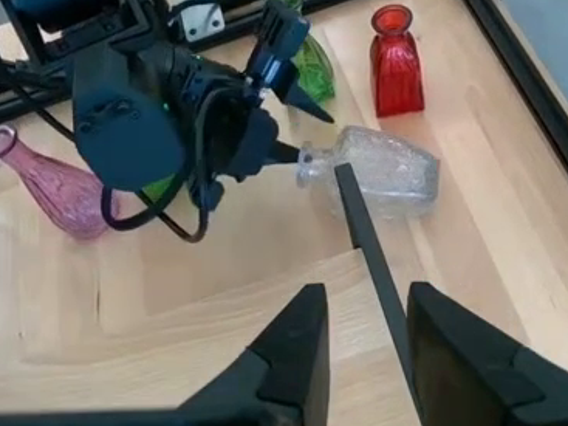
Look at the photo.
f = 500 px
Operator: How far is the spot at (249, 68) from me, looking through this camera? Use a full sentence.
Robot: The spot at (249, 68) is at a depth of 15.9 inches.
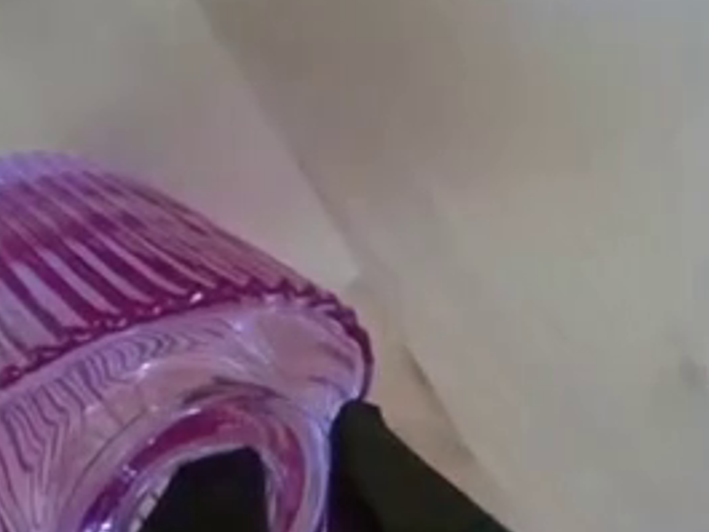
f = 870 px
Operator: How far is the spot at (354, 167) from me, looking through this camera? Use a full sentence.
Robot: The spot at (354, 167) is at a depth of 6.5 inches.
